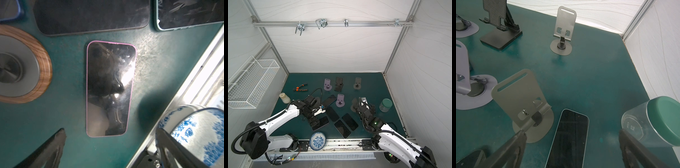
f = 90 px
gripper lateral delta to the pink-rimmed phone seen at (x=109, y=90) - Left: 0.2 cm.
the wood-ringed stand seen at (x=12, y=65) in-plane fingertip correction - Left: 11.7 cm, up: 5.4 cm.
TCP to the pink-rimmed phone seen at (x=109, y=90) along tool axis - 6.7 cm.
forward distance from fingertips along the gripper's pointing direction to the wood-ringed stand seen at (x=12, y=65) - 4.8 cm.
